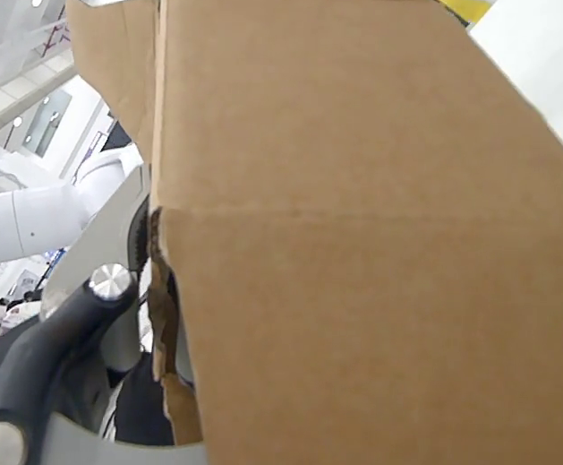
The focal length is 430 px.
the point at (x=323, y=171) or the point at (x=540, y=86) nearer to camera point at (x=323, y=171)
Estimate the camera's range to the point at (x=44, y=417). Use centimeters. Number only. 6.0
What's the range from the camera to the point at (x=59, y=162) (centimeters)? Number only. 561.0
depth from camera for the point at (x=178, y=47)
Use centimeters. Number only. 8.6
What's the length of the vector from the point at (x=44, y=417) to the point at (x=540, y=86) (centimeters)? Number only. 48.2
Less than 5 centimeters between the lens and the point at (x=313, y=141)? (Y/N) N
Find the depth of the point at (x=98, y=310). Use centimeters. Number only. 7.5
